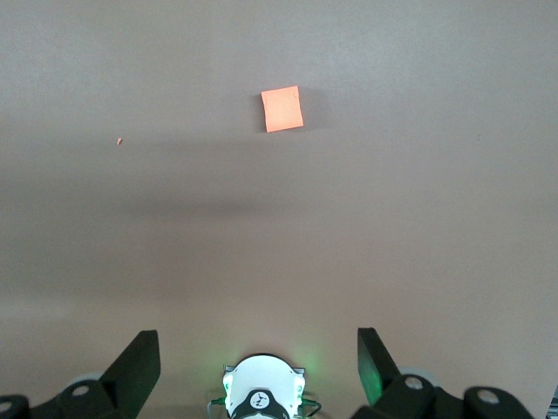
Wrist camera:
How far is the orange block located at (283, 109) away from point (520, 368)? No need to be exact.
78 centimetres.

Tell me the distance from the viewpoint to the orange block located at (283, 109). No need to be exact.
54 centimetres.

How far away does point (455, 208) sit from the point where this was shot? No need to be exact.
64 centimetres.

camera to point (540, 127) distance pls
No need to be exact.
59 centimetres.

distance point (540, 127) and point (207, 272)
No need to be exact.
68 centimetres.

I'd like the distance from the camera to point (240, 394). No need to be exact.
70 centimetres.

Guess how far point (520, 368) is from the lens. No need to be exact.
76 centimetres.

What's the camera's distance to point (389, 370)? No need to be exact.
11 centimetres.

